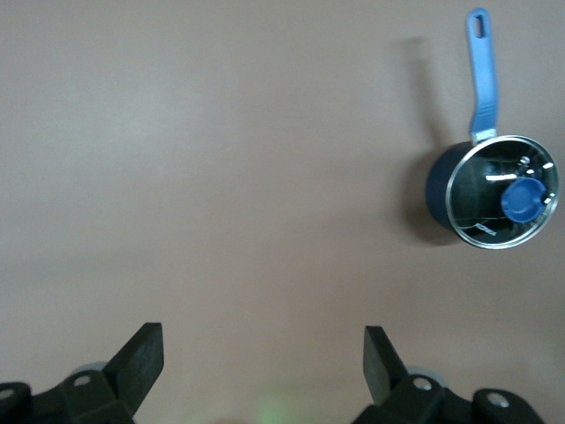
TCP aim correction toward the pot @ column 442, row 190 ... 248 mm right, 70 mm up
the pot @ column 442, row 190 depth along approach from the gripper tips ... 359 mm
